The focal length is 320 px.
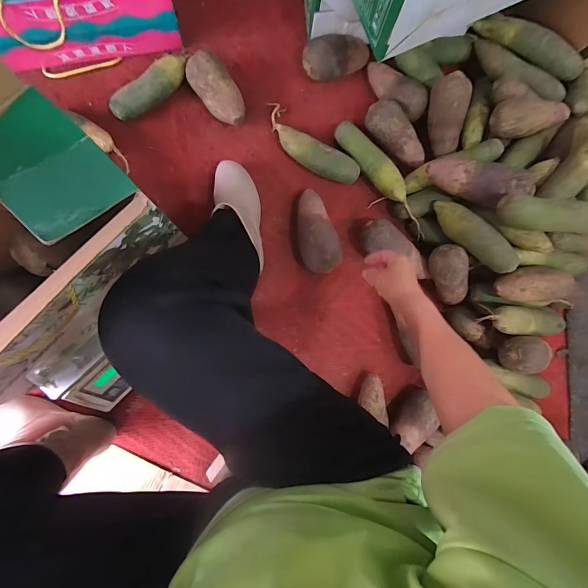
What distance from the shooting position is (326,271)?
2.126ft

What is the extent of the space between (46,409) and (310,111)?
81.6cm

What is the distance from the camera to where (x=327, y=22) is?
0.626 m

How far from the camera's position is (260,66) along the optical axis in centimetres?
69.7

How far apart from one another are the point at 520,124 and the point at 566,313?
45.6 centimetres

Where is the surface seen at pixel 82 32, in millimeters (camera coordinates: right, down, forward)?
(-374, -463, 559)

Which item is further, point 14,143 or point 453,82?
point 453,82

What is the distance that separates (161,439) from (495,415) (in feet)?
2.052

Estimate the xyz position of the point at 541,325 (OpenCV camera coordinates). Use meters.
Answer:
(0.500, 0.064, 0.639)

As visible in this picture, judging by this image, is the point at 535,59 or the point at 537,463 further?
the point at 535,59

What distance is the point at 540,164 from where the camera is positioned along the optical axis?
62.9 cm

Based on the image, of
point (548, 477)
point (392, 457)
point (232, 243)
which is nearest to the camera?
point (548, 477)

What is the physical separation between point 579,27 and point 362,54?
1.357 feet

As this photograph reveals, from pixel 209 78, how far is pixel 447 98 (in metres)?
0.471

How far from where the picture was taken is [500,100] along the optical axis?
2.141ft

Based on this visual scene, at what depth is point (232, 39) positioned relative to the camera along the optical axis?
685 mm

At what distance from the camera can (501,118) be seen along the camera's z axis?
0.628 metres

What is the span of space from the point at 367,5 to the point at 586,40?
1.521ft

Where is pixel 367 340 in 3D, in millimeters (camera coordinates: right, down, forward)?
(165, 104, 711)

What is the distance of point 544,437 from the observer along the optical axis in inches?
9.48

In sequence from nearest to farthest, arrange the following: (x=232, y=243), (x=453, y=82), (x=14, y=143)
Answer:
1. (x=14, y=143)
2. (x=232, y=243)
3. (x=453, y=82)

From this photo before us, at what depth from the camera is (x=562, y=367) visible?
78.7 centimetres

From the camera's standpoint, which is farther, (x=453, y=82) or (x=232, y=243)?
(x=453, y=82)
